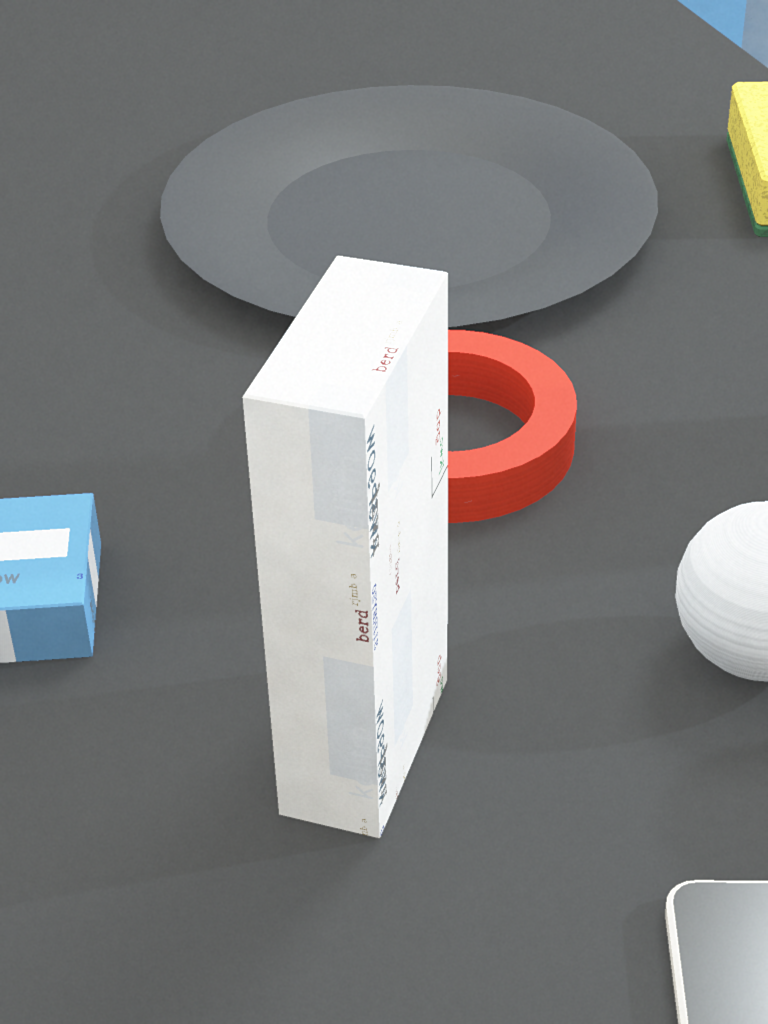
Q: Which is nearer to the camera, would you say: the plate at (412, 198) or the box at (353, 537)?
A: the box
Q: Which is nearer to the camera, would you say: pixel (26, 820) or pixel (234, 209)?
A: pixel (26, 820)
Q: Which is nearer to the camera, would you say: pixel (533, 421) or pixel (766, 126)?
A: pixel (533, 421)
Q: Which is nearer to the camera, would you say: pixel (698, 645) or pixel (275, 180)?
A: pixel (698, 645)
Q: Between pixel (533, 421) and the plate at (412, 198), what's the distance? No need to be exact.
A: 241 mm
